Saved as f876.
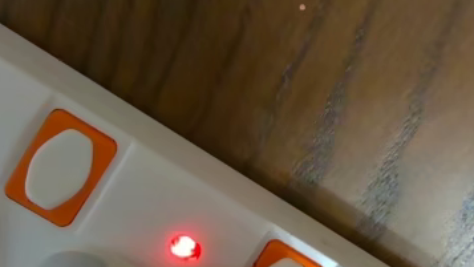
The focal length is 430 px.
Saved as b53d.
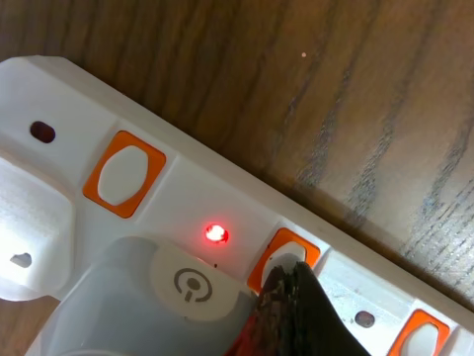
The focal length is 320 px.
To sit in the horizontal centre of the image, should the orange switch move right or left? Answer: right
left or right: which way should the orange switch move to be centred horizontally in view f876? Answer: right
